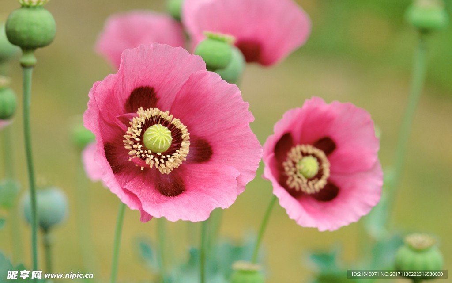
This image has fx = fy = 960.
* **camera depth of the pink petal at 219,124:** 54.4cm.
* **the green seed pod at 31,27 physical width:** 2.7cm.
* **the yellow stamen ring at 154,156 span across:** 3.6cm.
